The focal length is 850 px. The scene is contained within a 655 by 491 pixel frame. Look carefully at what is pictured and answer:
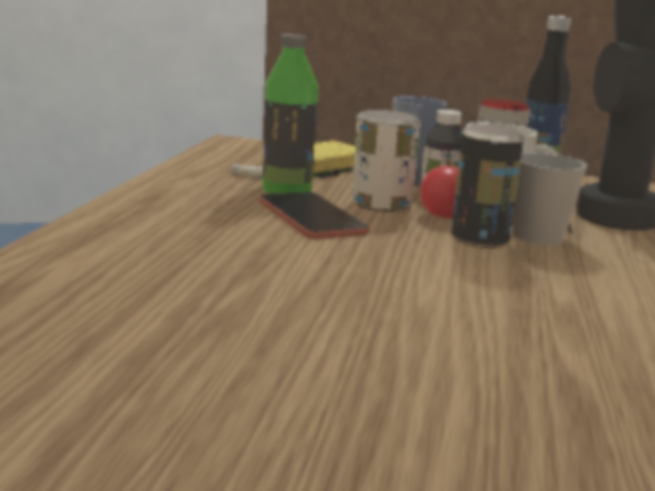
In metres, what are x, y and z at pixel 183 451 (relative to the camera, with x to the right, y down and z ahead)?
(-0.083, 0.120, 0.499)

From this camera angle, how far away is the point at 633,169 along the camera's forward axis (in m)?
0.999

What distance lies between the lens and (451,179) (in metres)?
0.970

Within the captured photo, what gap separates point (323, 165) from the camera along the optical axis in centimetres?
115.4

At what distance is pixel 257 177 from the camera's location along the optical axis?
1.123 metres

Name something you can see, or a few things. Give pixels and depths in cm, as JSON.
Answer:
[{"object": "can", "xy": [385, 161], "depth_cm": 98.9}, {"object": "phone", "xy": [313, 215], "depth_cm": 95.0}, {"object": "bottle", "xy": [551, 87], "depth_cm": 116.8}, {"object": "cup", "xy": [545, 197], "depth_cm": 90.4}]

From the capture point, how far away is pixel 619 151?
99.9 centimetres

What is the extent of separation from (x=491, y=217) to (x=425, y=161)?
209 mm

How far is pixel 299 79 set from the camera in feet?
3.332

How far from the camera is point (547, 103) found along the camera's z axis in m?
1.175

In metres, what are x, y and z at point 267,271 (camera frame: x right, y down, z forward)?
(-0.055, 0.024, 0.794)

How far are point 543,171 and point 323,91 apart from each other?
82.4 centimetres

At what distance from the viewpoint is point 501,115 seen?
1.074 metres
